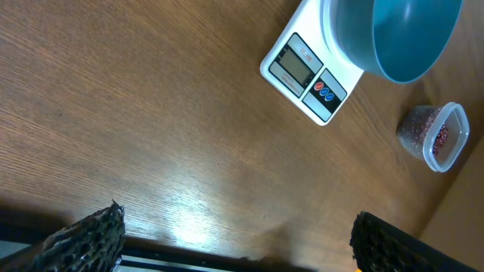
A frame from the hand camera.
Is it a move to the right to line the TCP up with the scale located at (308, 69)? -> yes
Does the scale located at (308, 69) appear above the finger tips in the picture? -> yes
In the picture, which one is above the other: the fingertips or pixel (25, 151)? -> pixel (25, 151)
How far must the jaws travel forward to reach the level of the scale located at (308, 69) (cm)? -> ~25.4 cm
